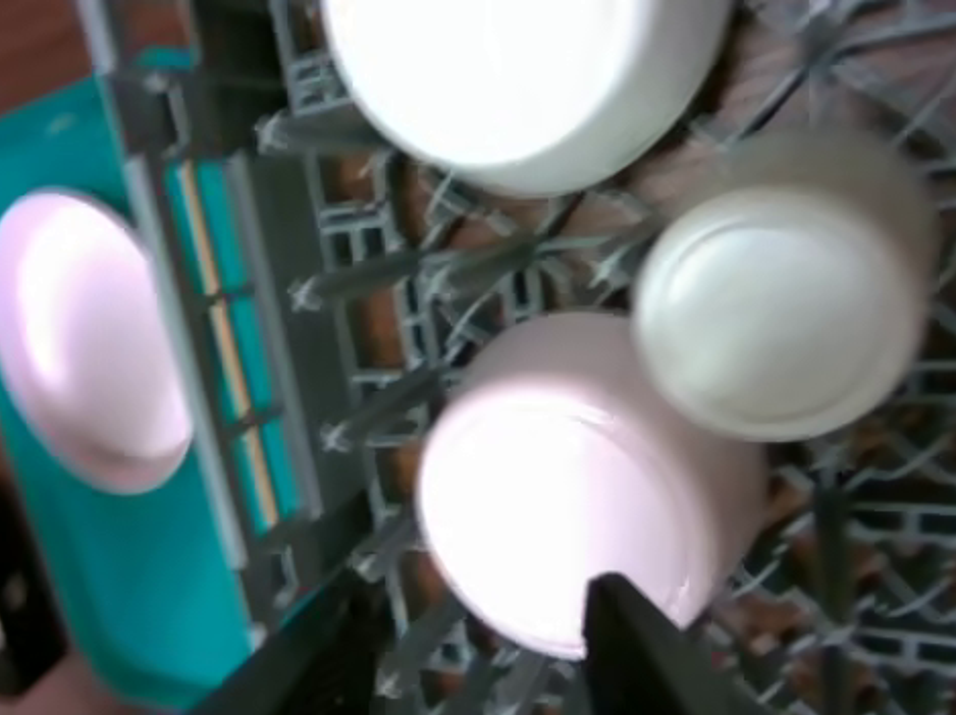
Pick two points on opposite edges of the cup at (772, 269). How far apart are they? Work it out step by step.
Real size ≈ 5.4 cm
Opposite edges: (685, 208), (908, 365)
Apparent size = √((908 − 685)² + (365 − 208)²) = 273 px
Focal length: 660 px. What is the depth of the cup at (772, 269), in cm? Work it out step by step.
Depth = focal length × real size ÷ apparent size = 660 × 5.4 ÷ 273 = 13.1 cm
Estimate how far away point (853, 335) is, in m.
0.13
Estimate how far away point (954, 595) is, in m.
0.23
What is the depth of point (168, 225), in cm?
23.2
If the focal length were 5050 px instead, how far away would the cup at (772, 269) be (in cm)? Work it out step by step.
Depth = focal length × real size ÷ apparent size = 5050 × 5.4 ÷ 273 = 99.9 cm
